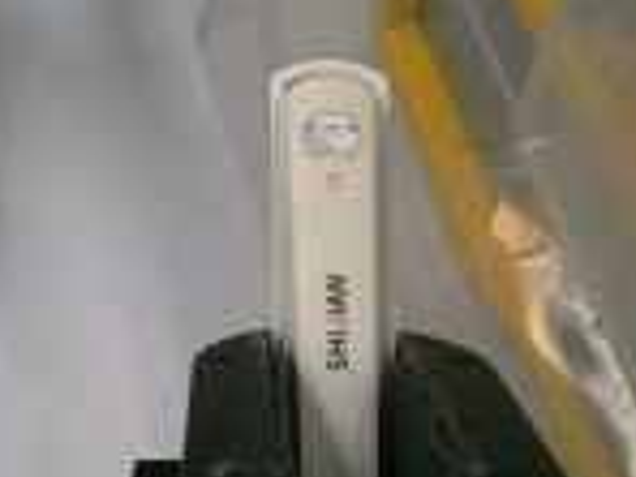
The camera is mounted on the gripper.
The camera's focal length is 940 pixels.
[request] Compute the depth of pixel (x=165, y=341) in camera coordinates. No need to be exact. Reply in plain English.
[reply] The depth is 35 cm.
[request] Estimate the distance from the camera to pixel (x=320, y=174). No need to be exact. Reply in plain English.
[reply] About 9 cm.
[request] From the camera, how far is pixel (x=109, y=23)? No need to be exact. Reply in plain English.
[reply] 42 cm or so.
[request] Depth reading at pixel (x=565, y=118)? No need to be exact. Reply in plain English.
[reply] Maybe 22 cm.
[request] closer one? pixel (x=217, y=186) / pixel (x=238, y=45)
Reply in plain English.
[reply] Pixel (x=238, y=45), by the look of it.
[request] Report the depth value at pixel (x=337, y=88). No need to be exact. Reply in plain English.
[reply] Approximately 10 cm.
